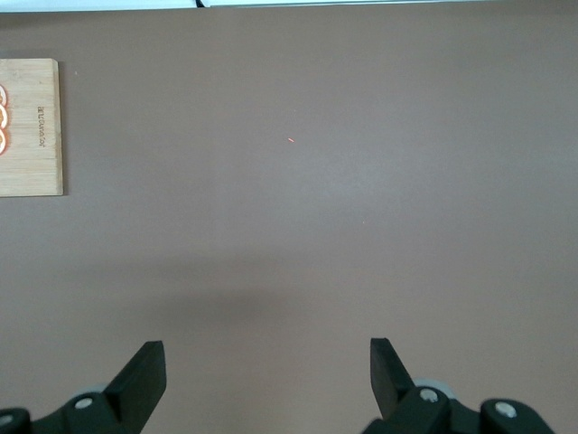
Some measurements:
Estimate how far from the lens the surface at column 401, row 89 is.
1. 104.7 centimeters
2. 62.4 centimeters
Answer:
2
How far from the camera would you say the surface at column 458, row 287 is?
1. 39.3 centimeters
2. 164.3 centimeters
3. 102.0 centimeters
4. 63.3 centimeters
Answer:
4
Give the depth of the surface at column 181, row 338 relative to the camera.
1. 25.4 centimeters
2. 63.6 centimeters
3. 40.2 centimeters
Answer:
2
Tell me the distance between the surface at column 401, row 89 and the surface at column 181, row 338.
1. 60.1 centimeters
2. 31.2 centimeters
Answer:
1
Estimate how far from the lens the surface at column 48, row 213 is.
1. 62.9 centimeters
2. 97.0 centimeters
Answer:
1
